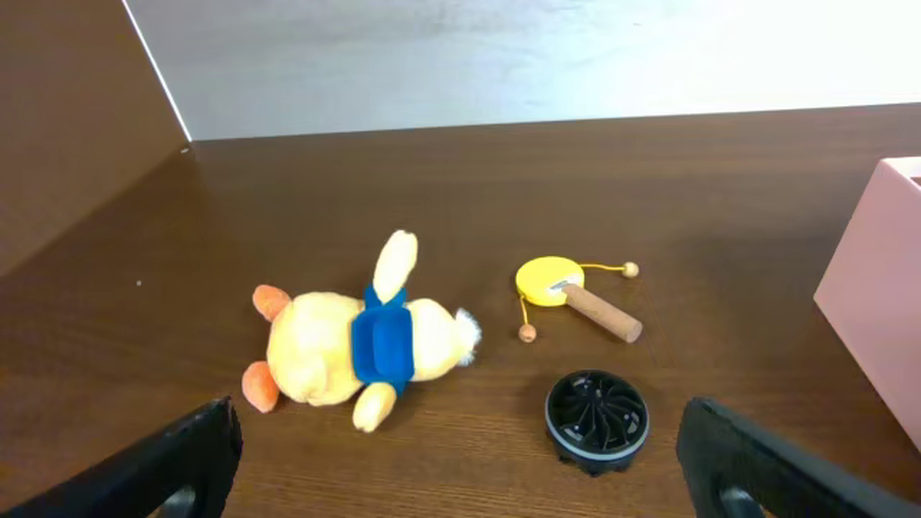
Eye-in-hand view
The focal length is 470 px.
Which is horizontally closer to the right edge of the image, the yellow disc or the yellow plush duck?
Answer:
The yellow disc
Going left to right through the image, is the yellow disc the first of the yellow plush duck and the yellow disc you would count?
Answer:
No
